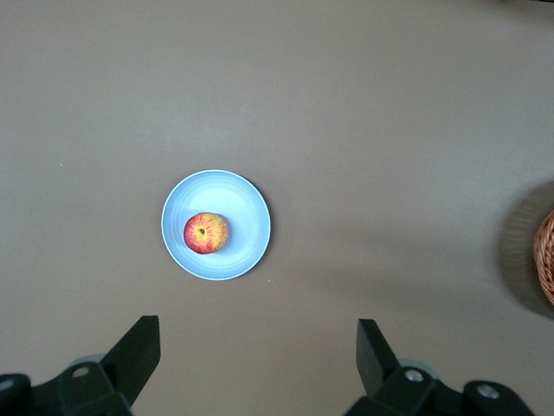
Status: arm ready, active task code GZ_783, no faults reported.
Query: Horizontal and vertical move so the jaws point at the blue plate seen at [247, 222] (inches)? Just the number. Positive means left and down.
Result: (+1.9, -0.1)
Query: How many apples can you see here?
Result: There is one apple.
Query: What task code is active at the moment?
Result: The active task code is GZ_783.
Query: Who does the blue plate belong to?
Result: I can't tell from the photo who owns the blue plate.
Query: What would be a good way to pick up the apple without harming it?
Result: Grip it gently around its sides with light, even pressure so it doesn't bruise.
